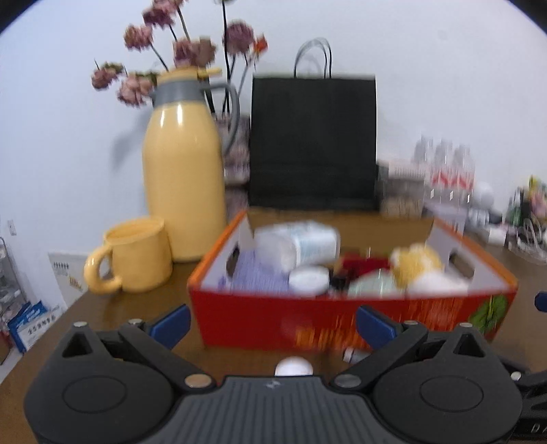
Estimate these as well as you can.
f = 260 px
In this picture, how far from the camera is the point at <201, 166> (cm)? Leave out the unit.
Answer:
36.2
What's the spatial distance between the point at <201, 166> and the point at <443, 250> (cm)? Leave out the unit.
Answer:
39.7
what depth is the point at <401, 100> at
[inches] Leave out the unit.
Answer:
19.5
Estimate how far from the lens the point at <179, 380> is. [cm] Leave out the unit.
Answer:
5.9
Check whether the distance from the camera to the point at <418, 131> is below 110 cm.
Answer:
Yep.
